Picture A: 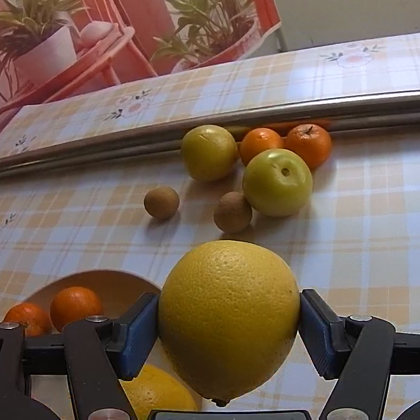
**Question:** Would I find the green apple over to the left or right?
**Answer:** Right.

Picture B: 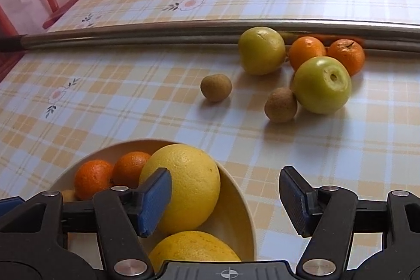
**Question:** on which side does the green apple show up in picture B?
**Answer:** Right.

